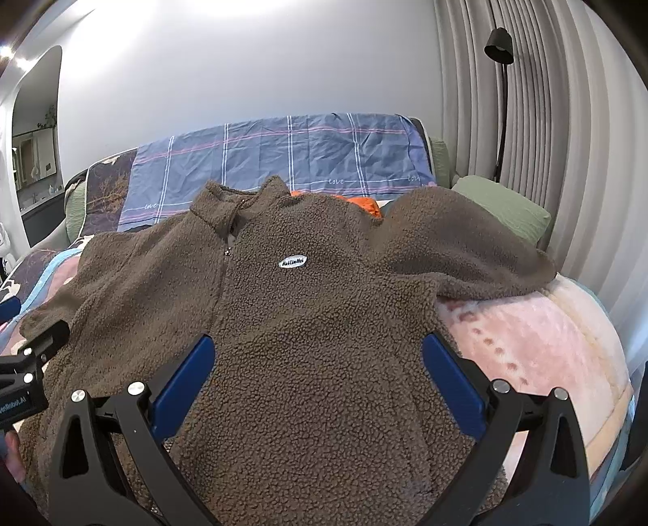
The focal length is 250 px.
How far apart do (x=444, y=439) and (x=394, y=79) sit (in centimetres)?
156.1

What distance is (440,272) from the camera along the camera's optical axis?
307mm

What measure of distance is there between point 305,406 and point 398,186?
1063 millimetres

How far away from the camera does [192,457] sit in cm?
14.3

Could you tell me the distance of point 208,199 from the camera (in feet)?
1.479

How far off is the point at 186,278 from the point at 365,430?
1.064ft

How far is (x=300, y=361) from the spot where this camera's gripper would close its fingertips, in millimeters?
123

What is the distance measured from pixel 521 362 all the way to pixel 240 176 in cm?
114.6

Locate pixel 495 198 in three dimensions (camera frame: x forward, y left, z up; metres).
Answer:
(0.796, -0.695, 0.267)

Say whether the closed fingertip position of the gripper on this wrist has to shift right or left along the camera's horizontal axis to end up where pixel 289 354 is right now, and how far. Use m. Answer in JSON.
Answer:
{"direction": "left", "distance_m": 0.034}

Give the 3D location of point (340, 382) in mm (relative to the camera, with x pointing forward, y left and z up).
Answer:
(203, -17, -104)

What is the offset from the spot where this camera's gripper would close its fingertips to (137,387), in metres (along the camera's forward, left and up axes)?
(-0.069, 0.064, -0.005)

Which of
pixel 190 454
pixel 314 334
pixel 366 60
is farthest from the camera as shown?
pixel 366 60

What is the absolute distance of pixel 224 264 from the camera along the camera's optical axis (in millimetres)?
374

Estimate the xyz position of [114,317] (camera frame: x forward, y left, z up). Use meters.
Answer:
(0.261, 0.298, -0.075)

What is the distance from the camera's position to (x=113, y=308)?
26.7cm

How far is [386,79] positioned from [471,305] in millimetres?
1365

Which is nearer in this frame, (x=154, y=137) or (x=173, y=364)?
(x=173, y=364)

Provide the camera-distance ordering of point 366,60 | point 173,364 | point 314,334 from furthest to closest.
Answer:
point 366,60 → point 314,334 → point 173,364

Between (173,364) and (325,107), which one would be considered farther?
(325,107)

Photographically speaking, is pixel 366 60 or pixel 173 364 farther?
pixel 366 60

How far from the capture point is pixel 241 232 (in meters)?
0.417

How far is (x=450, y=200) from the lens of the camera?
0.350 meters

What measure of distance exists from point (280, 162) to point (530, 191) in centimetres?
111.8

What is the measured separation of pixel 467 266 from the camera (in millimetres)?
312

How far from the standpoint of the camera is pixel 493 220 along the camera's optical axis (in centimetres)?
35.1

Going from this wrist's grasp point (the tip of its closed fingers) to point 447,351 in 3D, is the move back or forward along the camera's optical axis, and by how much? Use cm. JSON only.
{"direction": "back", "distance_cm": 4.0}
